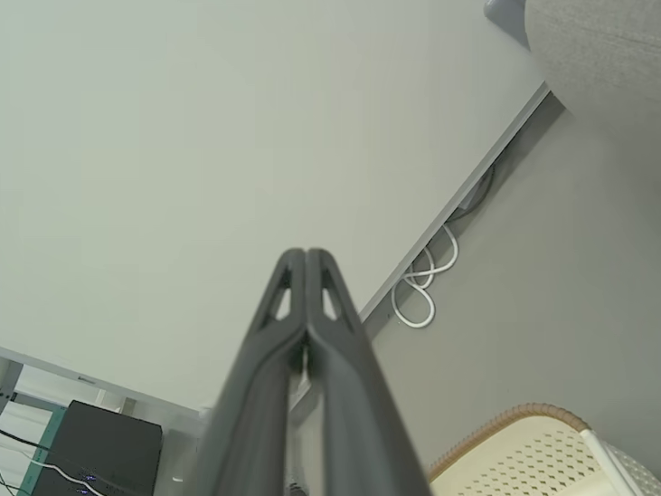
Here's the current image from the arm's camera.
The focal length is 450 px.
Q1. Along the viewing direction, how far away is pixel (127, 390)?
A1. about 91.8 centimeters

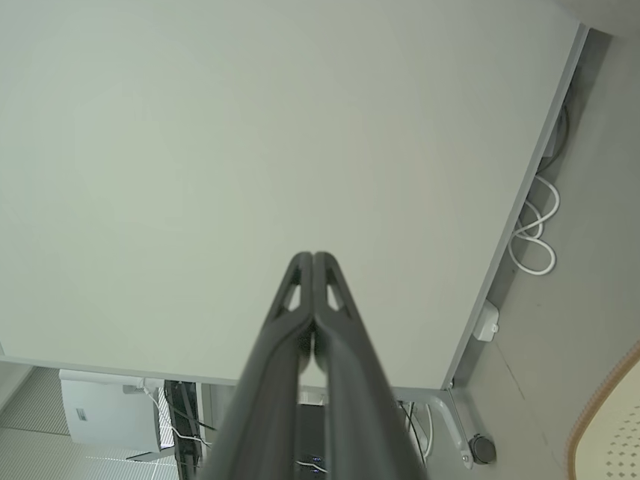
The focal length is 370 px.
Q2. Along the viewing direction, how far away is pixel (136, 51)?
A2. about 60.1 centimeters

